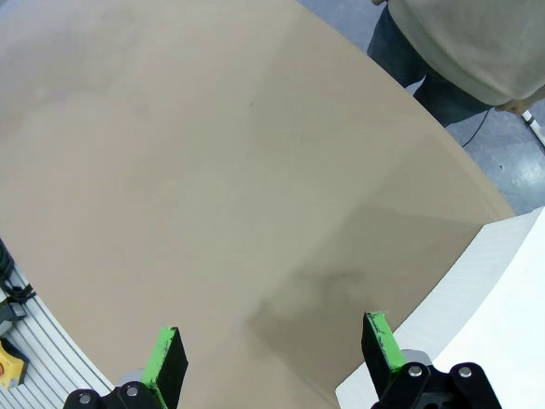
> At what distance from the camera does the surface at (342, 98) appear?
Looks like 0.420 m.
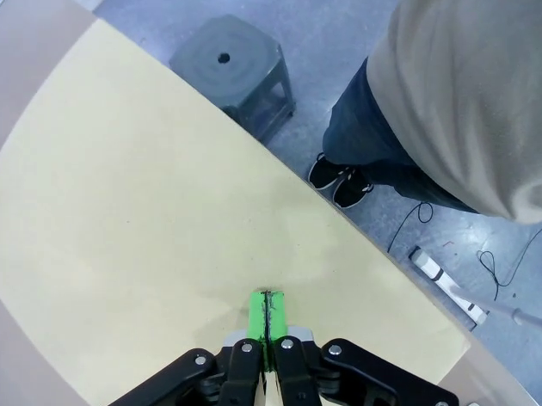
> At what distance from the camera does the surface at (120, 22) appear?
Looks like 1.319 m.
